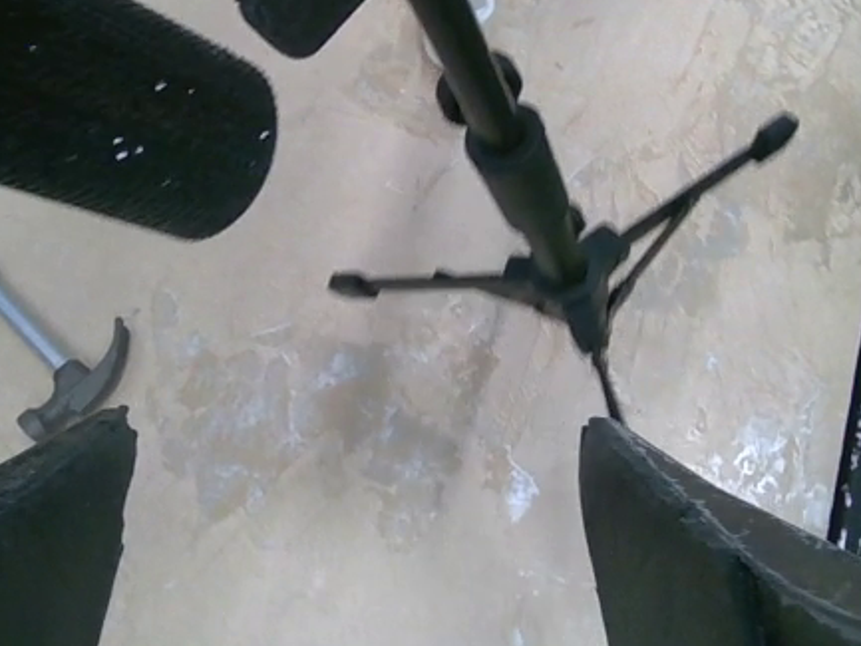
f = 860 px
Estimate how far the hammer sits to the left or right of the gripper tips. Answer in millimeters. No need to be exact. -> left 136 millimeters
How far must the end effector move forward until its tips are level with the hammer, in millimeters? No need to be exact. -> 145 millimeters
